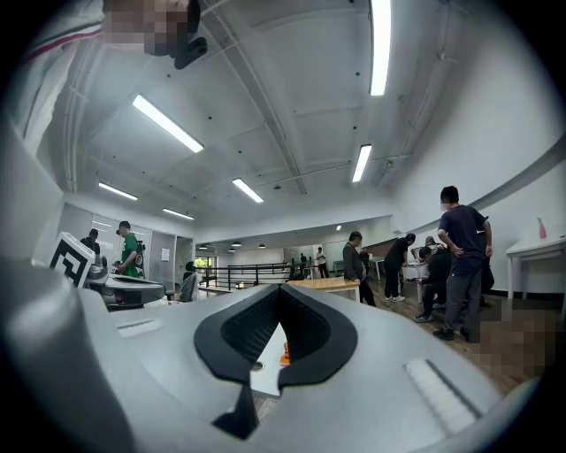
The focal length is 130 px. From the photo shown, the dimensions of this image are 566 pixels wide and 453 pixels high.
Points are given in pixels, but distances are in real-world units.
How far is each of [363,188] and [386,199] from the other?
0.757m

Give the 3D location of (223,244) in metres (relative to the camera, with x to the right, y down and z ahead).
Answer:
(-2.246, 0.891, 4.727)

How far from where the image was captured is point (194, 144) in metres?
1.513

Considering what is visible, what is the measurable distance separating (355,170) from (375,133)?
84.4 centimetres

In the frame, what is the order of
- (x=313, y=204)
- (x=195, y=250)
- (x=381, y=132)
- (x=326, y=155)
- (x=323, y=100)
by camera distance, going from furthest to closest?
1. (x=195, y=250)
2. (x=313, y=204)
3. (x=326, y=155)
4. (x=381, y=132)
5. (x=323, y=100)

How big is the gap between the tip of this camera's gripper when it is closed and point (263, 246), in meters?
4.839

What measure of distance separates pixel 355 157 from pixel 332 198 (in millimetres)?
1419

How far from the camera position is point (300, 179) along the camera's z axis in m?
3.356

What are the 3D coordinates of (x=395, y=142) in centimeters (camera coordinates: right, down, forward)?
(235.6, -165.1, 203.1)

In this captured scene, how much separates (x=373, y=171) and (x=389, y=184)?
27.79 inches

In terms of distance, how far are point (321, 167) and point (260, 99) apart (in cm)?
205.9

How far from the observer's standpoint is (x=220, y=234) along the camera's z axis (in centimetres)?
472.9

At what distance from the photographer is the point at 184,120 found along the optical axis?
1644mm

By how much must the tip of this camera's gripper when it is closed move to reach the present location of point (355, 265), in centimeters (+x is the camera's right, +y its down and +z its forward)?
(104.7, 58.6, 159.7)

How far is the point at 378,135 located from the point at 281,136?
189.2 cm

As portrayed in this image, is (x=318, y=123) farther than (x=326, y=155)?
No

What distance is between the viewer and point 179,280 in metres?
3.948

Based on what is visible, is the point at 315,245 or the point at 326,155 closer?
the point at 326,155

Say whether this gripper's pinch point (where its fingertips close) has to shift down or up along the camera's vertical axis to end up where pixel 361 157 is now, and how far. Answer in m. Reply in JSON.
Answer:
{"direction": "up", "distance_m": 1.148}

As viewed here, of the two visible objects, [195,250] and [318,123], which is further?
[195,250]

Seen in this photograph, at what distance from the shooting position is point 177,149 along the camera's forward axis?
2.198 m

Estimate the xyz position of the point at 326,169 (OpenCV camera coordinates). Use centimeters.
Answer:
(88.4, -104.1, 251.2)

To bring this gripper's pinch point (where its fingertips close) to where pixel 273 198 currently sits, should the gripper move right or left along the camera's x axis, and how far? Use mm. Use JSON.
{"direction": "left", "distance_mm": 303}

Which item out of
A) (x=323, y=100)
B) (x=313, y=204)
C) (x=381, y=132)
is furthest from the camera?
(x=313, y=204)

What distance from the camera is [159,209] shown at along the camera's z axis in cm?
365.4

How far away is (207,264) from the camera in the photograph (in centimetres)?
446.4

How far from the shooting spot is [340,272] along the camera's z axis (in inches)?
179.74
